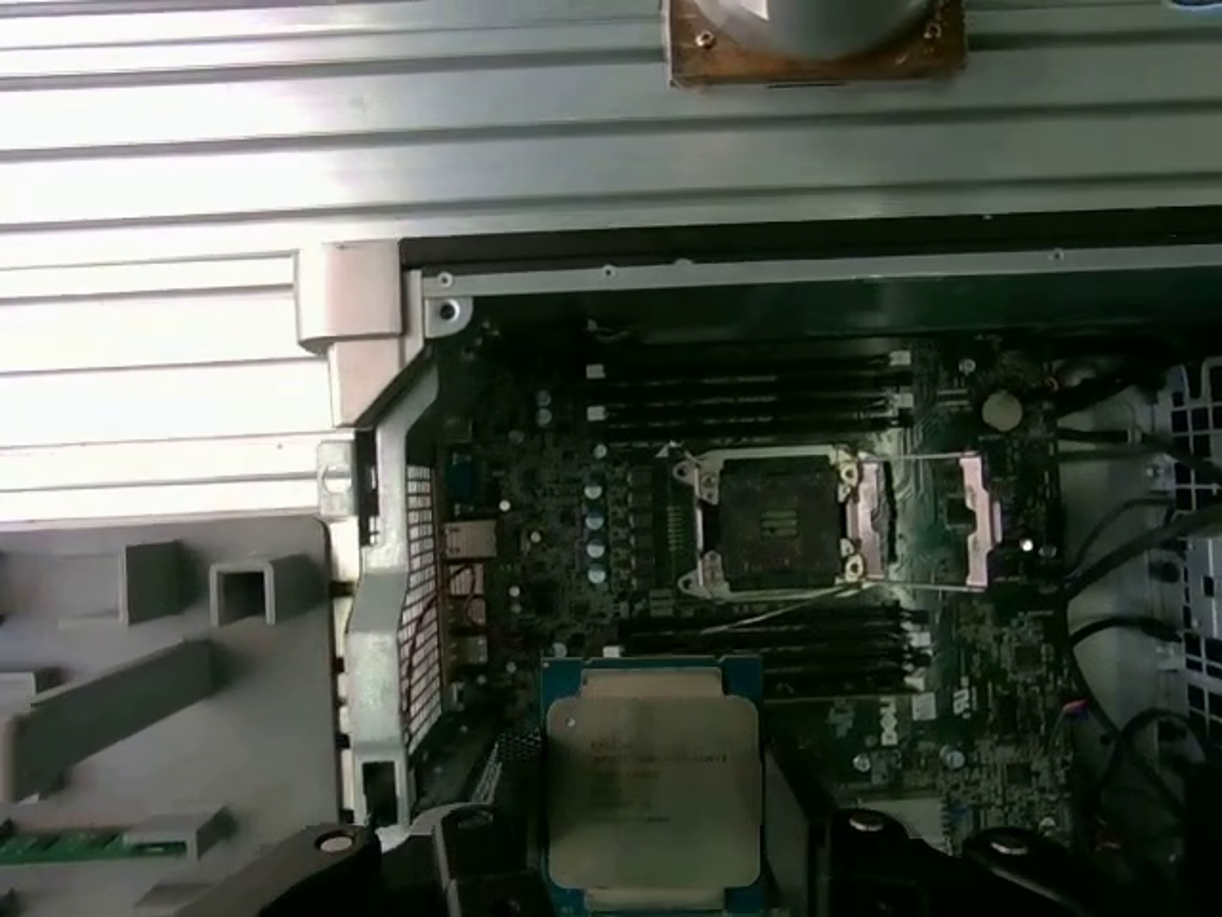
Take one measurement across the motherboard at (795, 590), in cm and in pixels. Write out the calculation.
Physical size ≈ 29.9 cm
Edge pixels: (447, 584), (1054, 595)
Size in pixels = √((1054 - 447)² + (595 - 584)²) = 607 px
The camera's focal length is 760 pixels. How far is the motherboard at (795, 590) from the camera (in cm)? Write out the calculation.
Distance from the camera = focal length · physical size / size in pixels = 760 · 29.9 / 607 = 37.4 cm
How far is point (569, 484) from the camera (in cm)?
37.7
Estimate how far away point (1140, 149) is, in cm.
40.5
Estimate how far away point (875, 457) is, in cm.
37.6
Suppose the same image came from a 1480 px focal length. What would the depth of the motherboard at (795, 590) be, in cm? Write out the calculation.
Distance from the camera = focal length · physical size / size in pixels = 1480 · 29.9 / 607 = 72.9 cm
